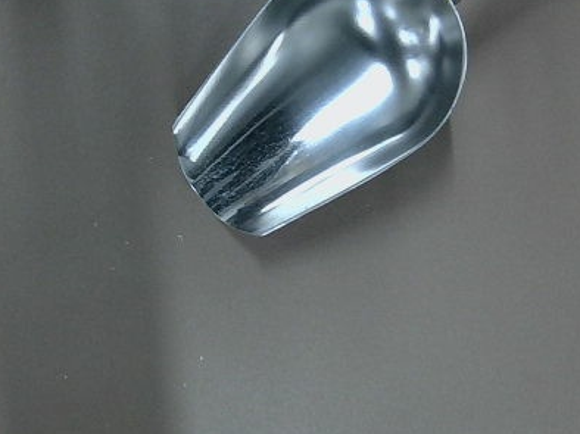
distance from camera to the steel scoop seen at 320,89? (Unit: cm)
32.9
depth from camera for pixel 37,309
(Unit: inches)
13.6
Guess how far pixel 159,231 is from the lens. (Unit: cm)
34.9
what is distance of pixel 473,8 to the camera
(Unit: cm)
35.5
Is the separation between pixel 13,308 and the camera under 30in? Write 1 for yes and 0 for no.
1
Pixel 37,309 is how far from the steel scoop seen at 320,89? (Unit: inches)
7.2
